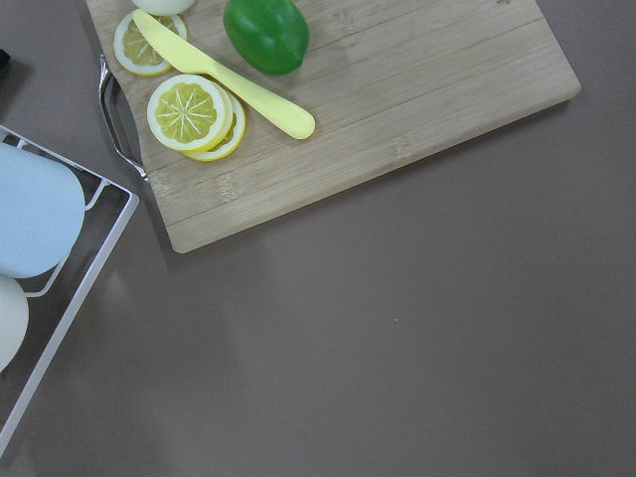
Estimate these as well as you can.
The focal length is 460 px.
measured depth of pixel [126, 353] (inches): 13.7
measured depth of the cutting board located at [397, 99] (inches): 13.8
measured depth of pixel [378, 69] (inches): 13.9
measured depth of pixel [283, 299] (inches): 13.7
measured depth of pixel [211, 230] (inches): 13.5
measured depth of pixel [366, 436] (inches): 13.0
